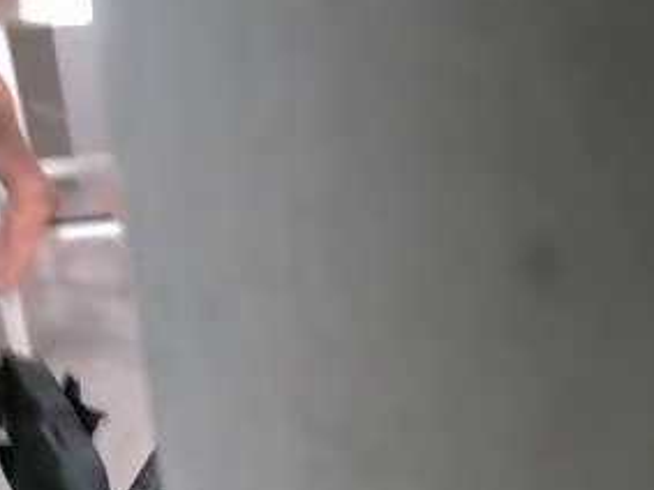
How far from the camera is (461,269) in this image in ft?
0.155

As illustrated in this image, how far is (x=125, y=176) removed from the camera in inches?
2.23

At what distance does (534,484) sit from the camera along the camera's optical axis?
0.165 feet

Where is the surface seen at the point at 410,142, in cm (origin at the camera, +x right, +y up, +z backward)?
(0.4, 0.5, -4.6)

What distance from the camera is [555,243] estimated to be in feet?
0.151

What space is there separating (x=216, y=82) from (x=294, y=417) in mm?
19

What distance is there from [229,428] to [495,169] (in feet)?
0.077

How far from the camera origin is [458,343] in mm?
49

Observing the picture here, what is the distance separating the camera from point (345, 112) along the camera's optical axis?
0.152 feet

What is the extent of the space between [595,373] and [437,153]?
1.4 cm

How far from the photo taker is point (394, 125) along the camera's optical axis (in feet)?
0.151

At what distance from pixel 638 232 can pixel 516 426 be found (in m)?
0.012

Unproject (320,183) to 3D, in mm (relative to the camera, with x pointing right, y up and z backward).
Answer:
(0, 3, -48)

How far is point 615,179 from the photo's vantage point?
0.045 metres

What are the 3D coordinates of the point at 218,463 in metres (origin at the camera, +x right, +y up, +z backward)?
(-0.007, -0.014, -0.058)

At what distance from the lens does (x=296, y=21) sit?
4.6cm
